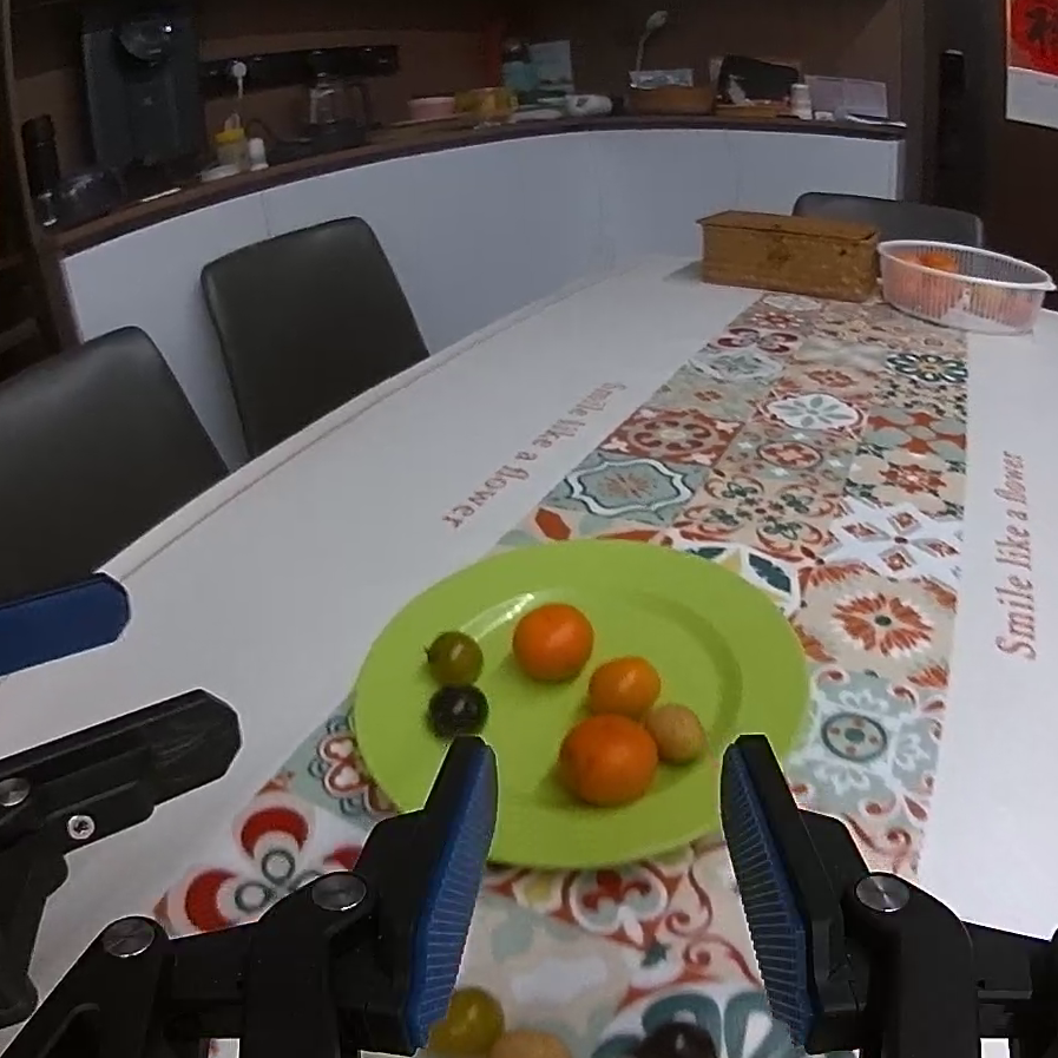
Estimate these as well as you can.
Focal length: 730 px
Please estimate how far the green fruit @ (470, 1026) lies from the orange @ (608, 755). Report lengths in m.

around 0.120 m

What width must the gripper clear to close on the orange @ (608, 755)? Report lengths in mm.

around 40 mm

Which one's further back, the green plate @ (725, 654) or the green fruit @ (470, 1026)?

the green plate

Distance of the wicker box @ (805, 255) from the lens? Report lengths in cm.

around 93.7 cm

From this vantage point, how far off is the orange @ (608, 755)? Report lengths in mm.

around 282 mm

